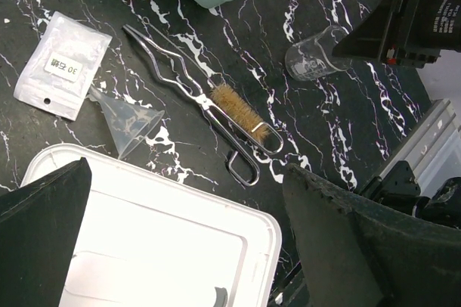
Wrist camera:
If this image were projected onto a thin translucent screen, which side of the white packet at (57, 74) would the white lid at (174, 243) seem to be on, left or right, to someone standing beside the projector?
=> Right
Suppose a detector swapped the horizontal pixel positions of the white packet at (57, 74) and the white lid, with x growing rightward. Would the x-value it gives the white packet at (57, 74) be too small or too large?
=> Too large
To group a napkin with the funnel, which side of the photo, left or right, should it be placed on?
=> Left
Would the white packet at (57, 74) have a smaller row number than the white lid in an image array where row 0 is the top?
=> Yes
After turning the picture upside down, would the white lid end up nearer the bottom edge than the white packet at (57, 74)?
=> No
